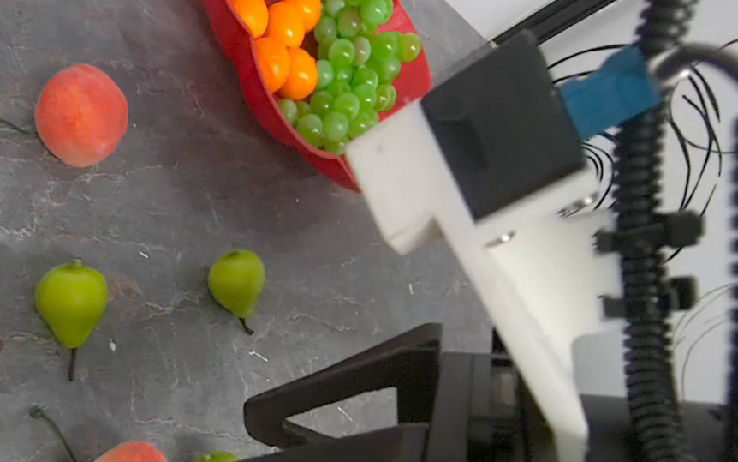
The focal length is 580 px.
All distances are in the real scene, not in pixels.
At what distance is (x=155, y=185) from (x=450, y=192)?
0.210 metres

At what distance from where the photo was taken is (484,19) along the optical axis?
0.921 meters

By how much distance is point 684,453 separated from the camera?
14.5cm

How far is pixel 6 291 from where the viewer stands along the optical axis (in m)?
0.217

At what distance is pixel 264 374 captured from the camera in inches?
13.12

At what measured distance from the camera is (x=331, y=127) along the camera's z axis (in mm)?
421

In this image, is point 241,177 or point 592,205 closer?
point 592,205

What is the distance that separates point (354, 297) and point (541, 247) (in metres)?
0.285

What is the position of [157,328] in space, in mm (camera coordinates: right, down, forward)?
(-108, 46, 277)

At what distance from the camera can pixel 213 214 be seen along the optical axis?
34.1 cm

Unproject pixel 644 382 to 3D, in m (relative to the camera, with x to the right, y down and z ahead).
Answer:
(0.063, 0.036, 0.158)

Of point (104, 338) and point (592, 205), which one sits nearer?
point (592, 205)

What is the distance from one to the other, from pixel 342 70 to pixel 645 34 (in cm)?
31.8

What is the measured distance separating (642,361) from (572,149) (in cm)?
5.3

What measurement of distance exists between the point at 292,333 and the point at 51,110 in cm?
19.3

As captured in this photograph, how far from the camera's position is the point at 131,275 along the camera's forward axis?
276 mm

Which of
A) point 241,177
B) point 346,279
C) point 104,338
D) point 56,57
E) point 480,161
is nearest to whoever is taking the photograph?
point 480,161

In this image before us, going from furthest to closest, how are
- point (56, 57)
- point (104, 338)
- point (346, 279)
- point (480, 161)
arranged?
1. point (346, 279)
2. point (56, 57)
3. point (104, 338)
4. point (480, 161)

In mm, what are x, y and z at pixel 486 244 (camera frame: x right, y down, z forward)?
(26, 4, 156)

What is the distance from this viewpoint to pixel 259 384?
12.87 inches

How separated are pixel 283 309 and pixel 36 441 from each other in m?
0.185

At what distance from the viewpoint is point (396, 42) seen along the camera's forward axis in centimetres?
47.3

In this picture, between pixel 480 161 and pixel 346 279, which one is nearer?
pixel 480 161
